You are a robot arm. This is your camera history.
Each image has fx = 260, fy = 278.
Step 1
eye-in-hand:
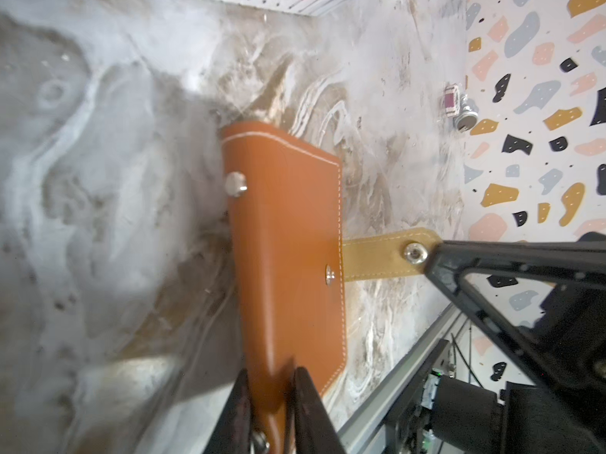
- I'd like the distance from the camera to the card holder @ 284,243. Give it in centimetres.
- It's about 8.5 cm away.
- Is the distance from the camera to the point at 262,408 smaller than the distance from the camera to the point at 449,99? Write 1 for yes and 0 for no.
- 1
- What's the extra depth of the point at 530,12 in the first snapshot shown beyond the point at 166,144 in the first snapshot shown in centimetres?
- About 41.5 cm.
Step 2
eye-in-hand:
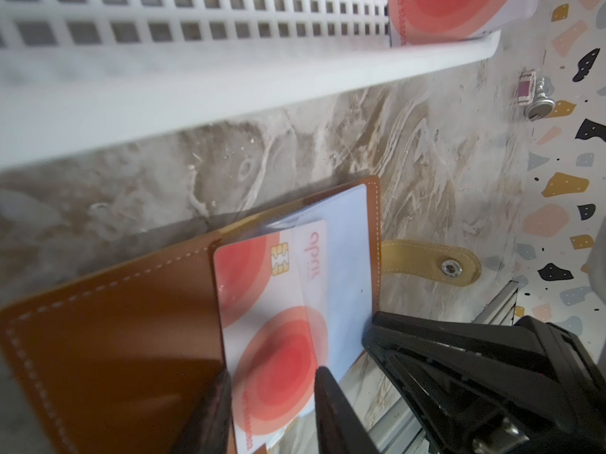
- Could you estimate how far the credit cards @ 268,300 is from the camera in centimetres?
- Looks like 10.1 cm.
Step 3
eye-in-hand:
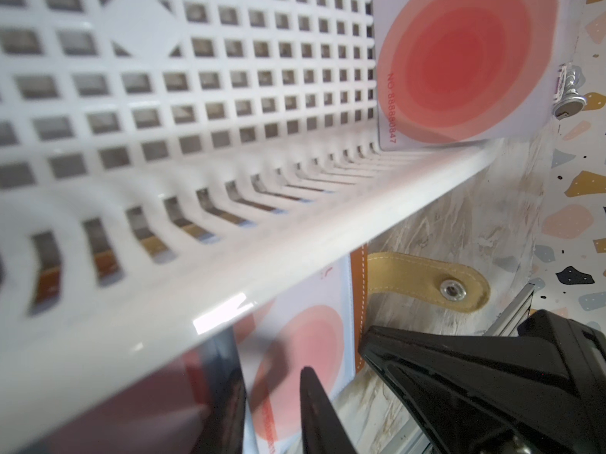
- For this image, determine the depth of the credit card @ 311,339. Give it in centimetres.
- Its depth is about 10.7 cm.
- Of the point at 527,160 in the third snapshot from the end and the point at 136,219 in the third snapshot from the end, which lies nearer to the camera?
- That's the point at 136,219 in the third snapshot from the end.
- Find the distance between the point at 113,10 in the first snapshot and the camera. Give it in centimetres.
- I'd estimate 7.7 cm.
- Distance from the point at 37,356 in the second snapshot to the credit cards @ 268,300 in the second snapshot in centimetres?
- It's about 6.8 cm.
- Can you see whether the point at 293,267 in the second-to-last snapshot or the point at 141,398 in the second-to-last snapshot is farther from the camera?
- The point at 293,267 in the second-to-last snapshot is more distant.
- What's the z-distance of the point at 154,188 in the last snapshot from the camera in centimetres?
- 6.6 cm from the camera.
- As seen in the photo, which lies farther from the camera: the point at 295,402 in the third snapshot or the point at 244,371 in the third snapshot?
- The point at 295,402 in the third snapshot is the farther one.
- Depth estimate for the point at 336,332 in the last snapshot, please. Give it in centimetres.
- Its depth is about 12.0 cm.
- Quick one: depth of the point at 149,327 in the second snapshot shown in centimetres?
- It's roughly 7.1 cm from the lens.
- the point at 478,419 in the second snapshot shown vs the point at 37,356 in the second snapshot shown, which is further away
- The point at 478,419 in the second snapshot shown is the more distant one.
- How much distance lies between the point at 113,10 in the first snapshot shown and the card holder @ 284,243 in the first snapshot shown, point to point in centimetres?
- Around 8.6 cm.
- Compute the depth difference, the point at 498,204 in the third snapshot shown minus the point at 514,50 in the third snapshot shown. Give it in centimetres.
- The point at 498,204 in the third snapshot shown is 19.7 cm farther back.
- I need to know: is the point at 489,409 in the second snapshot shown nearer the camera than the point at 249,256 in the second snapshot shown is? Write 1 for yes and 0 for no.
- 0
